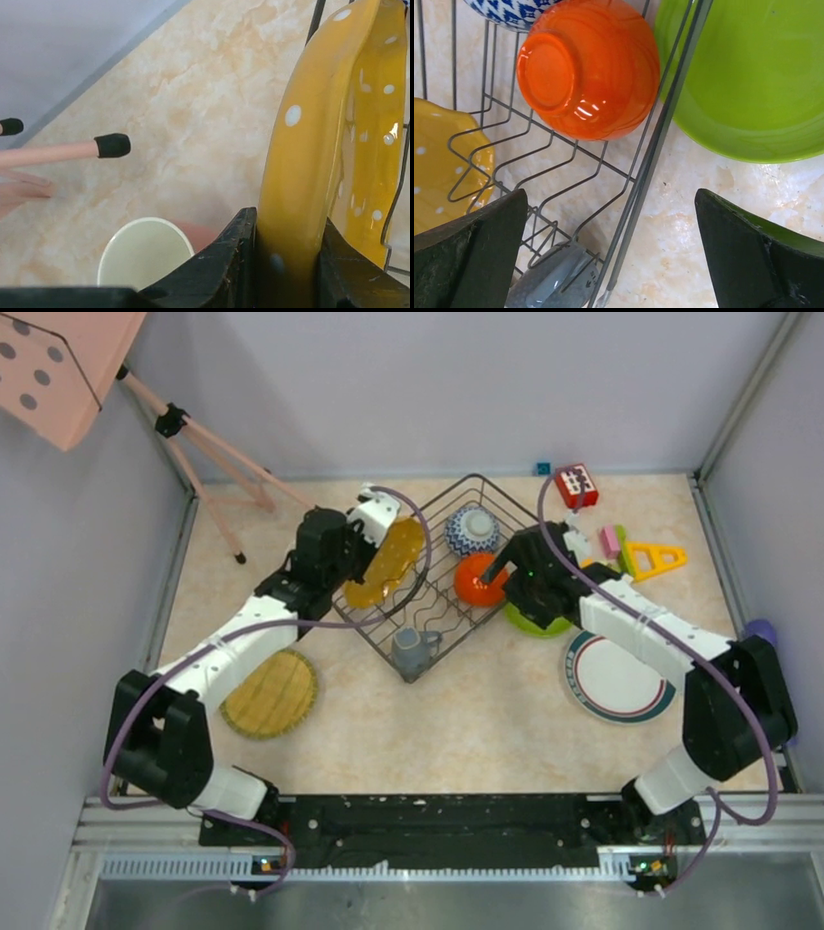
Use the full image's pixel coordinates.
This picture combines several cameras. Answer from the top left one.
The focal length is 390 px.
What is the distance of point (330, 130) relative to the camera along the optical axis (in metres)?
0.107

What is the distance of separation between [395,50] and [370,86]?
0.076 feet

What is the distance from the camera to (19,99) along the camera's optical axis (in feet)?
1.746

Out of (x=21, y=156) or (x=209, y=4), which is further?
(x=209, y=4)

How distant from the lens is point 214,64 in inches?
16.47

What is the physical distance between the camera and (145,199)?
41.9 centimetres

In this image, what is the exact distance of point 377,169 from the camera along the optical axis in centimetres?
22.7

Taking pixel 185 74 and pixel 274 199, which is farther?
pixel 185 74

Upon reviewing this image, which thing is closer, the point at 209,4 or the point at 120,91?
the point at 209,4

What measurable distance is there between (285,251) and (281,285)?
1.0cm

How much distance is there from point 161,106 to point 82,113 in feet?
0.372

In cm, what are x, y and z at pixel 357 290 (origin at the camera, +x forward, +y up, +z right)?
(7.1, -2.7, 2.9)

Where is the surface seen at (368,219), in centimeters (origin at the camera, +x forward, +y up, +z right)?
(22.7, -4.0, 10.1)

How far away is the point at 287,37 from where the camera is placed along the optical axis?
381mm

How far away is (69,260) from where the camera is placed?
0.452 meters

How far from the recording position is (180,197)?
398 millimetres

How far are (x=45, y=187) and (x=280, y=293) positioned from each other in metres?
0.347
